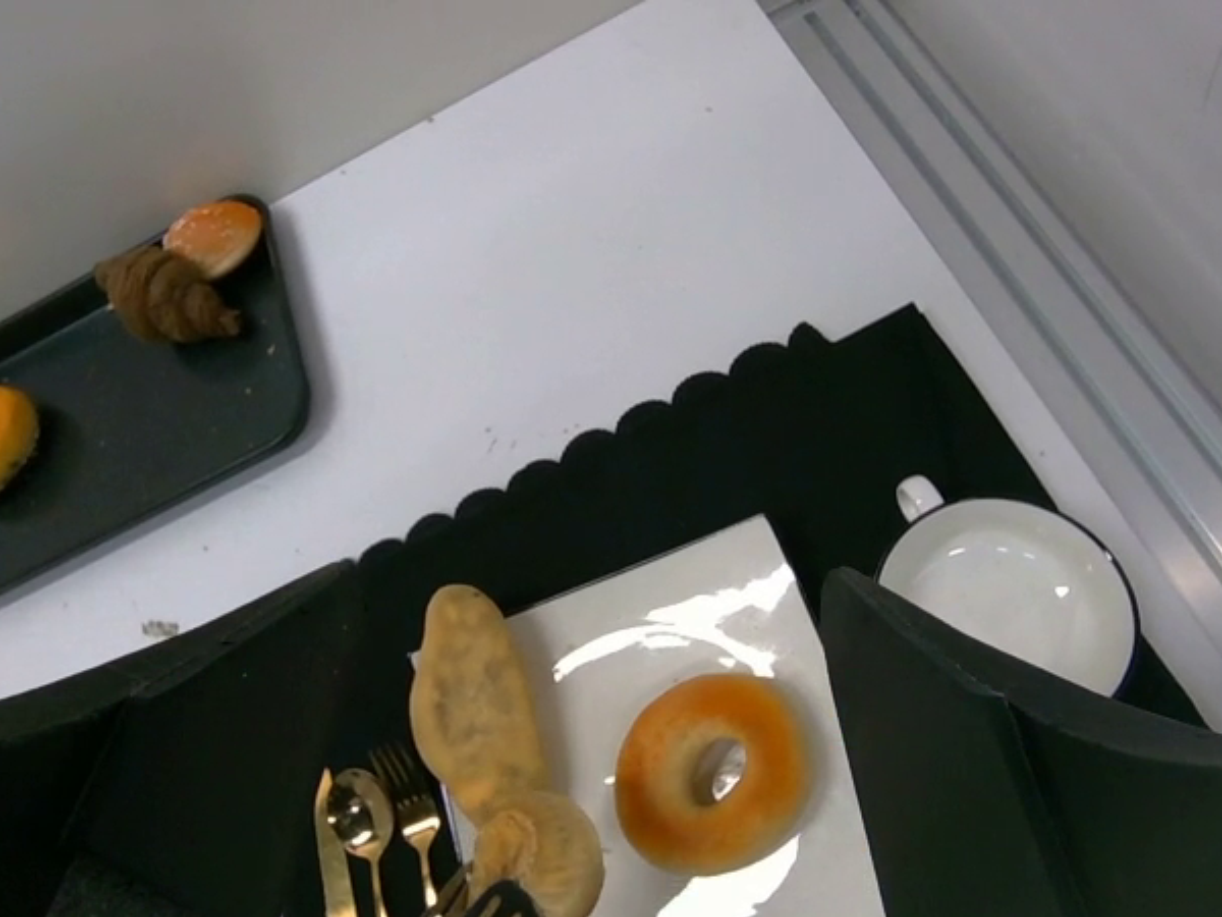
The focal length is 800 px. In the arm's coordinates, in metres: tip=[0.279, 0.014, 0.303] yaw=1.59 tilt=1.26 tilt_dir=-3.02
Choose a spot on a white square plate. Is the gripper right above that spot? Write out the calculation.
White square plate: at (715, 606)
Where the gripper would land: (769, 712)
Error right in the image ≈ -0.028 m
Error up in the image ≈ 0.057 m
Image right, in the arm's axes = (cos(yaw), sin(yaw)) = (cos(1.59), sin(1.59)) = (-0.019, 1.000)
Image up, in the arm's axes = (-sin(yaw), cos(yaw)) = (-1.000, -0.019)
Move = error right × image right + error up × image up = -0.028 × (-0.019, 1.000) + 0.057 × (-1.000, -0.019) = (-0.056, -0.029) m
Target = tip + move = (0.279, 0.014) + (-0.056, -0.029) = (0.223, -0.015) m
Distance to move = √((-0.056)² + (-0.029)²) = 0.063 m
Lined up (within 0.02 m)? 0.063 ≥ 0.02, so no
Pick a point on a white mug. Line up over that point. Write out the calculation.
White mug: at (1011, 571)
Where the gripper would land: (769, 712)
Error right in the image ≈ 0.114 m
Error up in the image ≈ 0.063 m
Image right, in the arm's axes = (cos(yaw), sin(yaw)) = (cos(1.59), sin(1.59)) = (-0.019, 1.000)
Image up, in the arm's axes = (-sin(yaw), cos(yaw)) = (-1.000, -0.019)
Move = error right × image right + error up × image up = 0.114 × (-0.019, 1.000) + 0.063 × (-1.000, -0.019) = (-0.065, 0.113) m
Target = tip + move = (0.279, 0.014) + (-0.065, 0.113) = (0.214, 0.127) m
Distance to move = √((-0.065)² + 0.113²) = 0.130 m
Lined up before the move (within 0.02 m)? 0.130 ≥ 0.02, so no
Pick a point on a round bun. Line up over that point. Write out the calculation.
Round bun: at (689, 834)
Where the gripper would land: (769, 712)
Error right in the image ≈ -0.038 m
Error up in the image ≈ -0.051 m
Image right, in the arm's axes = (cos(yaw), sin(yaw)) = (cos(1.59), sin(1.59)) = (-0.019, 1.000)
Image up, in the arm's axes = (-sin(yaw), cos(yaw)) = (-1.000, -0.019)
Move = error right × image right + error up × image up = -0.038 × (-0.019, 1.000) + (-0.051) × (-1.000, -0.019) = (0.052, -0.037) m
Target = tip + move = (0.279, 0.014) + (0.052, -0.037) = (0.331, -0.023) m
Distance to move = √(0.052² + (-0.037)²) = 0.064 m
Lined up before the move (within 0.02 m)? 0.064 ≥ 0.02, so no
